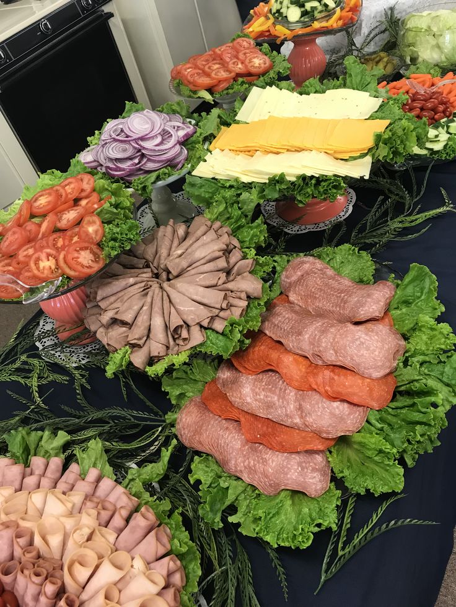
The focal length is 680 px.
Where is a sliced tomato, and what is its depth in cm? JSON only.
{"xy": [84, 257], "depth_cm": 111.6}
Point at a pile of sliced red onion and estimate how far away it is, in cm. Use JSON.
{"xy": [140, 145], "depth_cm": 141.7}
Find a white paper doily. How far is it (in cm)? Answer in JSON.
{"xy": [308, 227], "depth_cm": 143.2}
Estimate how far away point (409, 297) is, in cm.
115.2
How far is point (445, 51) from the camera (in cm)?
165.8
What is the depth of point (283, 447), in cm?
103.1
